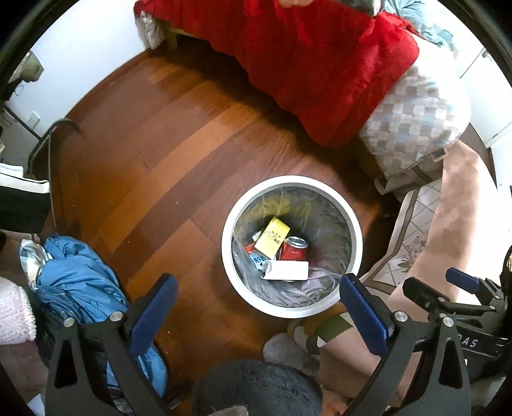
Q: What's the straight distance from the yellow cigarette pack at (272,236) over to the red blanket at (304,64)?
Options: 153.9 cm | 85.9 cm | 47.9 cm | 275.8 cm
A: 47.9 cm
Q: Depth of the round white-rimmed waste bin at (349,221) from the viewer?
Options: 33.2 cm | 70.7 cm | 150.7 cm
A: 33.2 cm
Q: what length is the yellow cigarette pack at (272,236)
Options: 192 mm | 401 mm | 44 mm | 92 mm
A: 92 mm
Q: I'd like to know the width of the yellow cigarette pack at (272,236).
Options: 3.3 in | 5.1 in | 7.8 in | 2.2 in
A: 2.2 in
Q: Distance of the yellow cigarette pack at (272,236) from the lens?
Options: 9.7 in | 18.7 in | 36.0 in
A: 18.7 in
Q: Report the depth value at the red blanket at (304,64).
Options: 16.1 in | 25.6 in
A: 16.1 in
